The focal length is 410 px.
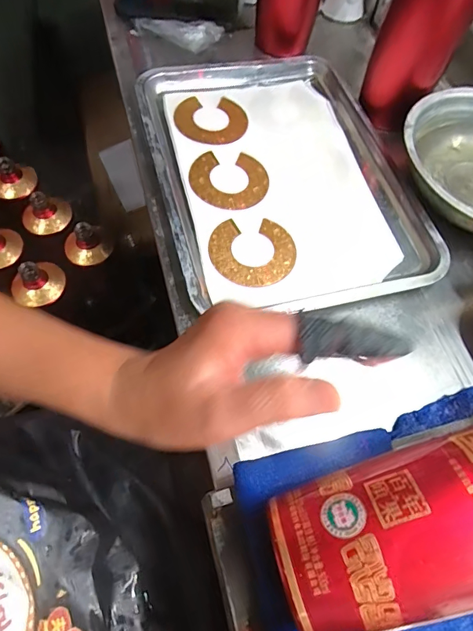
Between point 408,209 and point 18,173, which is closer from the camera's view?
point 408,209

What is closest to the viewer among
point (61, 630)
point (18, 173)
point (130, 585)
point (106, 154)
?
point (61, 630)

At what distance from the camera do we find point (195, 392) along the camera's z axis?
192mm

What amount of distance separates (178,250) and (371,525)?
0.861 feet

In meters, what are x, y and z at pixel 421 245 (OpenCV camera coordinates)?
(0.187, -0.071, 0.416)

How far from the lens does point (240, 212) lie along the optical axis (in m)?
0.425

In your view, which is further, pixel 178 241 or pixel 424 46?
pixel 424 46

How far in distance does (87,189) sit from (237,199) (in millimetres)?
1258

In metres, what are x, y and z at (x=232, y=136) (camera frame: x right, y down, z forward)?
(-0.004, -0.206, 0.473)

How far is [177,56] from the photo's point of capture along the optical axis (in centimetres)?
55.8

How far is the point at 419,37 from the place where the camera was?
421 millimetres

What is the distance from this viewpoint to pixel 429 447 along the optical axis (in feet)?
0.769

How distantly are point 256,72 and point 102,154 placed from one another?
2.547 ft

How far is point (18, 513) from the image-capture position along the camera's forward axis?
0.253 m

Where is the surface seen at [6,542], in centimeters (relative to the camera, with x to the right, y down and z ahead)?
(-13.7, 13.5, 24.4)

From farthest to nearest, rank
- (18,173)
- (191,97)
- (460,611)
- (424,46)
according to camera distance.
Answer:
1. (18,173)
2. (191,97)
3. (424,46)
4. (460,611)

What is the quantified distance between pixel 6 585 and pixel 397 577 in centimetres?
20.6

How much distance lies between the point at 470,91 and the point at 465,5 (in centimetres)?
9.7

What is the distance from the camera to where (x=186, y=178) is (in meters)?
0.431

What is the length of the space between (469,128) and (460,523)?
1.473 ft

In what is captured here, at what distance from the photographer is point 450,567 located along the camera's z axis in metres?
0.196

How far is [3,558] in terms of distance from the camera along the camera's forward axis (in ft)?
0.778

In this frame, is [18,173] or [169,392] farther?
[18,173]
